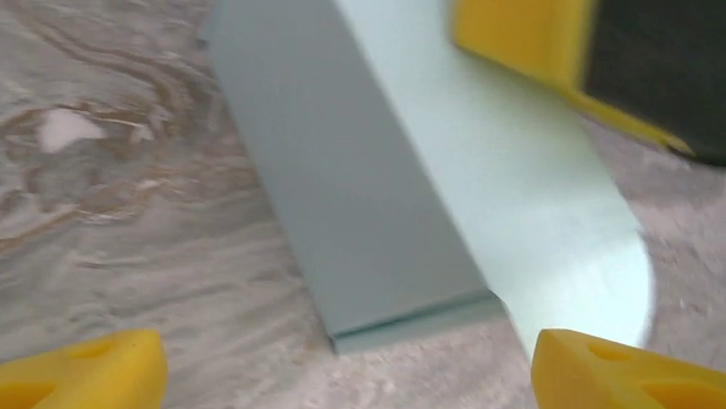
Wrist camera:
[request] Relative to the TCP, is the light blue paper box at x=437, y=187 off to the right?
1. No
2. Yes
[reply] 2
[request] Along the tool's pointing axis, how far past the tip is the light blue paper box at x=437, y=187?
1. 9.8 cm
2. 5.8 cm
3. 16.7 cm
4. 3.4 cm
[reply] 4
